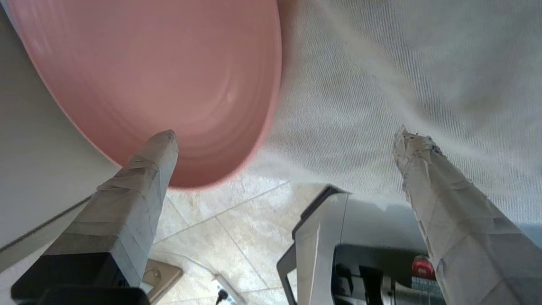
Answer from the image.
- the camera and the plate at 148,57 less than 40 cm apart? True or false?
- True
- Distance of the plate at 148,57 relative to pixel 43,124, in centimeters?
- Straight line: 12.9 cm.
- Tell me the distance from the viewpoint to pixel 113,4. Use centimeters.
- Looks like 19.7 cm.
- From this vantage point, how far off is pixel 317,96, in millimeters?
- Somewhere near 146 mm.
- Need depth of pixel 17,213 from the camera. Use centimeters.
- The depth is 23.9 cm.
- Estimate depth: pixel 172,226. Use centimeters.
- 121.1 cm, roughly.
